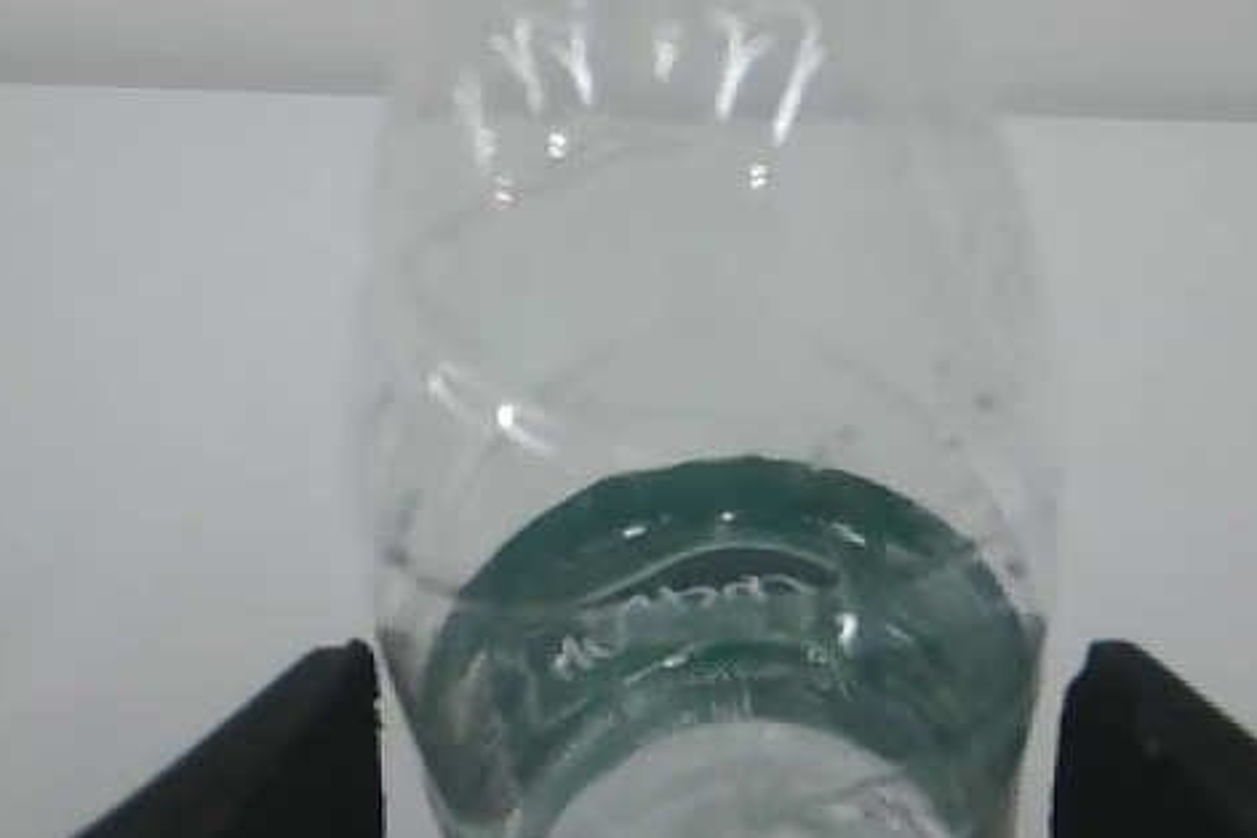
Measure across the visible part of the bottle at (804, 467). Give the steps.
Physical size ≈ 14.0 cm
Edge pixels: (366, 467), (1052, 467)
Size in the image = 1052 - 366 = 686 px
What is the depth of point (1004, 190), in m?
0.358
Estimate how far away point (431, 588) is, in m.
0.242
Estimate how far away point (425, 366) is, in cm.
29.9
